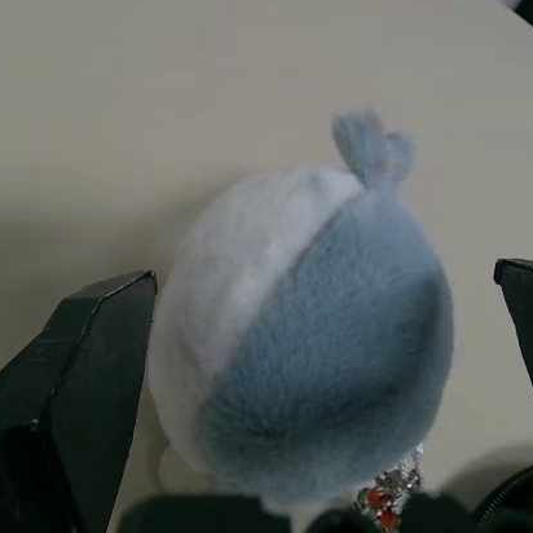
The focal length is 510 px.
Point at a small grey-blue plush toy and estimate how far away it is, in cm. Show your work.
Pixel: (299, 348)
Edges: (265, 174), (332, 496)
Apparent span = √((332 − 265)² + (496 − 174)²) = 329 px
True span ≈ 6.0 cm
Depth = focal length × true span ÷ apparent span = 510 × 6.0 ÷ 329 = 9.3 cm
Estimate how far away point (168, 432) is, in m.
0.092
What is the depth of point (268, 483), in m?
0.084
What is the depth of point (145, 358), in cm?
9.0
